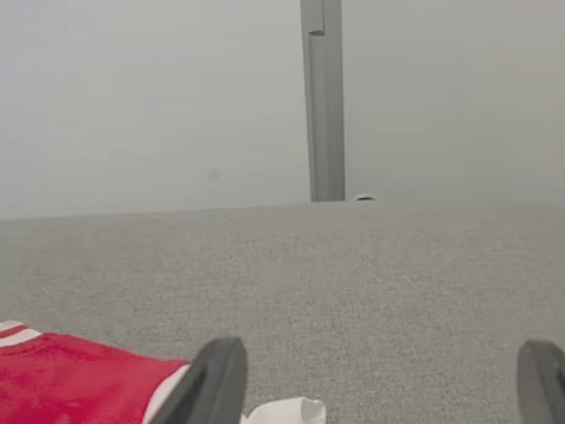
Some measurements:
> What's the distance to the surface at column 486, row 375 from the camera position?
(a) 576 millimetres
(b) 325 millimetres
b
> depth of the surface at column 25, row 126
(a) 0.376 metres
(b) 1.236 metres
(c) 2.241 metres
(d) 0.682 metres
d
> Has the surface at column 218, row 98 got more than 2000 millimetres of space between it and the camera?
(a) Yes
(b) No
b
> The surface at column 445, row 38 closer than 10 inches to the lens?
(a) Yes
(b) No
b
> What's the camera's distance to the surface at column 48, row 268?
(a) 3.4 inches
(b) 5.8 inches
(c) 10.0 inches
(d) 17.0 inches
d
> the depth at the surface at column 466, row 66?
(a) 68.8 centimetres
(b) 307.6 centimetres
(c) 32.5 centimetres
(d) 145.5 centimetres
a
